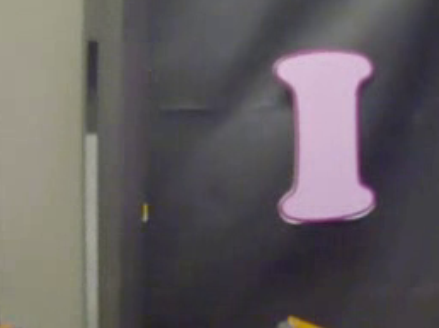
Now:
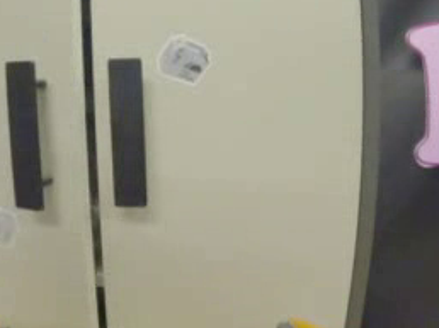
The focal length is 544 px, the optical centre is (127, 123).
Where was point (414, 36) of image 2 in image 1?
[284, 67]
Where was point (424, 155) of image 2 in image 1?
[291, 210]
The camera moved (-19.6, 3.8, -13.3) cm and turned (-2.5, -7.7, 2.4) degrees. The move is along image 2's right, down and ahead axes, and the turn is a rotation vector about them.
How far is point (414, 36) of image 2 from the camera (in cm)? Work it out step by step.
In image 1: (284, 67)
Lens distortion: too large to triangulate
Estimated depth: about 94.4 cm
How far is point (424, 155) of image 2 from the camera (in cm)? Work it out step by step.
In image 1: (291, 210)
Lens distortion: too large to triangulate
Estimated depth: about 96.0 cm
